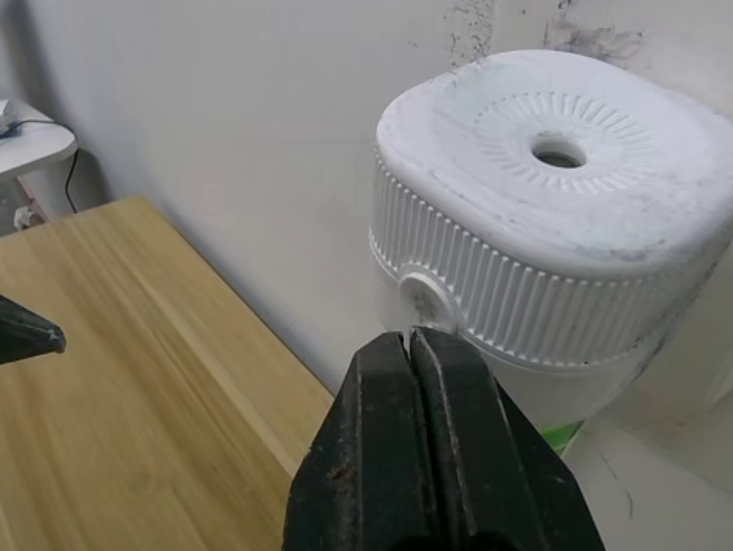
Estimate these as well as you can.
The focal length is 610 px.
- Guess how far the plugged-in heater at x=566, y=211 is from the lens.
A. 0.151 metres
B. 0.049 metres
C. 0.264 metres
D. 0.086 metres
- D
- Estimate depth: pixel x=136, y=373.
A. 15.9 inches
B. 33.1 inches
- A
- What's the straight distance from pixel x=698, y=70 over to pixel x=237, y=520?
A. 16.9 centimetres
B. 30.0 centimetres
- B
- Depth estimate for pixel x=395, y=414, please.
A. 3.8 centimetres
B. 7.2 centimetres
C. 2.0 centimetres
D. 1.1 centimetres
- B
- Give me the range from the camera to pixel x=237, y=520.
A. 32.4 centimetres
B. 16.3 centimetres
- A
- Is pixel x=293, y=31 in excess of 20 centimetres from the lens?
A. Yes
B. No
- A
